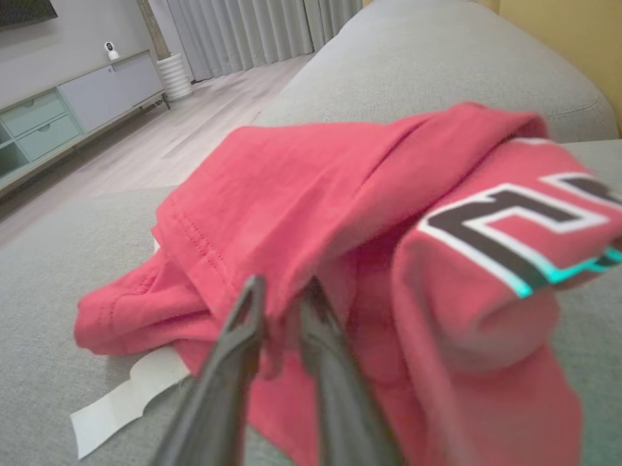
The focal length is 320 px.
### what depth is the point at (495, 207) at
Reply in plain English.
Looks like 8.1 cm.

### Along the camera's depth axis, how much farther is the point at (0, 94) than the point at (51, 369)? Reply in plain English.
Depth difference is 162.6 cm.

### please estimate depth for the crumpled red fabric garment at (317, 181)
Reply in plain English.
It's roughly 11.0 cm from the lens.

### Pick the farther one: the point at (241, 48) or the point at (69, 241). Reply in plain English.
Farther: the point at (241, 48)

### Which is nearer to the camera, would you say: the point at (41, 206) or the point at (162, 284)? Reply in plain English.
The point at (162, 284), by the look of it.

